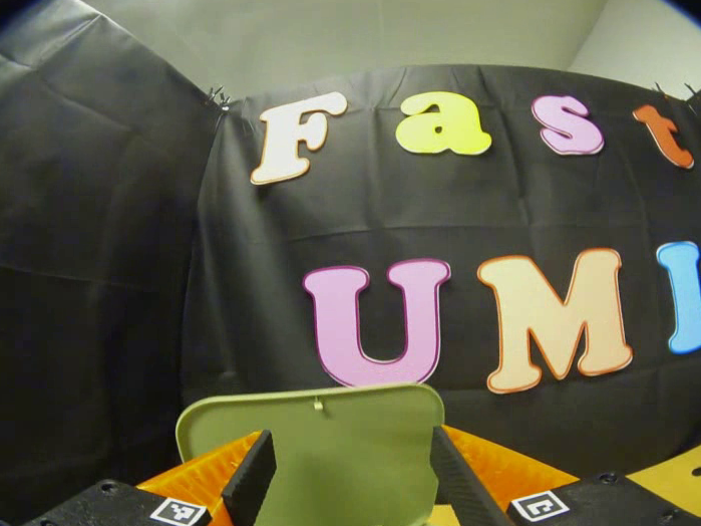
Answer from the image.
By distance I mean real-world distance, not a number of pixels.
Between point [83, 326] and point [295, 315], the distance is 44.2 centimeters.
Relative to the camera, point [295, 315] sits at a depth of 66.8 centimeters.
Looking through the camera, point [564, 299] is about 53.3 centimeters away.
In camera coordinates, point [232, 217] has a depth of 77.1 centimeters.
